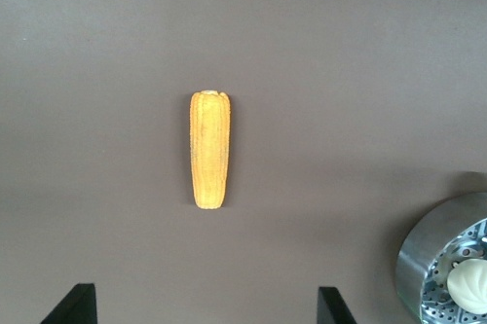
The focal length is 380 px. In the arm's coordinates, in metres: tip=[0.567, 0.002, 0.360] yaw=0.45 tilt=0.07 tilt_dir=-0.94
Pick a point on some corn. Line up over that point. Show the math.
Corn: at (209, 107)
Going straight down, the gripper lands at: (220, 158)
Gap right in the picture ≈ -0.012 m
Gap up in the picture ≈ 0.064 m
Picture right, in the arm's axes = (cos(yaw), sin(yaw)) = (cos(0.45), sin(0.45)) = (0.900, 0.435)
Picture up, in the arm's axes = (-sin(yaw), cos(yaw)) = (-0.435, 0.900)
Move = gap right × picture right + gap up × picture up = -0.012 × (0.900, 0.435) + 0.064 × (-0.435, 0.900) = (-0.039, 0.052) m
New position = tip + move = (0.567, 0.002) + (-0.039, 0.052) = (0.528, 0.054) m
Length of the move = √((-0.039)² + 0.052²) = 0.065 m
Already lined up (within 0.02 m)? 0.065 ≥ 0.02, so no
